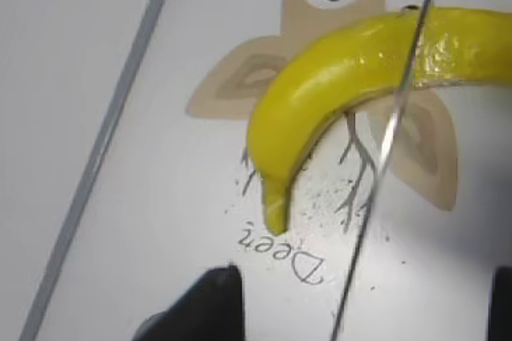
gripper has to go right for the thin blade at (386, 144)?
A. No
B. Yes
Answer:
B.
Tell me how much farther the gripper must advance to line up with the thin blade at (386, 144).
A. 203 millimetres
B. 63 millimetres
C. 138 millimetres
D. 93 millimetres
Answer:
A.
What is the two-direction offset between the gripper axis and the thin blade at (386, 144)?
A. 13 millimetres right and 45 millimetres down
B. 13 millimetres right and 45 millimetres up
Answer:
A.
